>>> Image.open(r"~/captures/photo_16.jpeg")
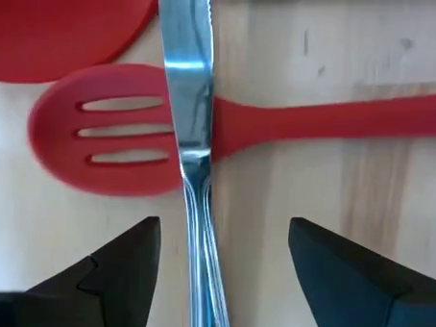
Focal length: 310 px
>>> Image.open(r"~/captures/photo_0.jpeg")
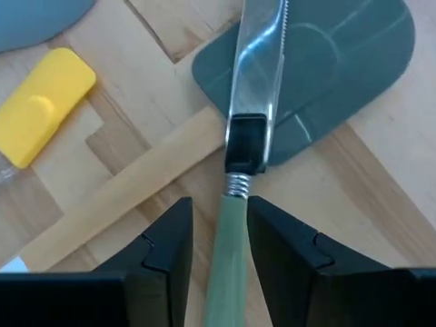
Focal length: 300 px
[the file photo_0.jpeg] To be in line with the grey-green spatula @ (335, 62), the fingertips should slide 4.6cm to the right.
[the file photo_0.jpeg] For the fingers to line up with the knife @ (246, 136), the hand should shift 0.9cm to the right.
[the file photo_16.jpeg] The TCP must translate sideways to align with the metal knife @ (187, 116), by 1.4cm to the left.
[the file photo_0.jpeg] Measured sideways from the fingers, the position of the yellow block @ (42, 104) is 8.4cm to the left.
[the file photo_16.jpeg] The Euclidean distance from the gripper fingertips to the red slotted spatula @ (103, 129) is 7.4cm.
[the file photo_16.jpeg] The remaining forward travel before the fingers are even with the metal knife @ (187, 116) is 2.2cm.
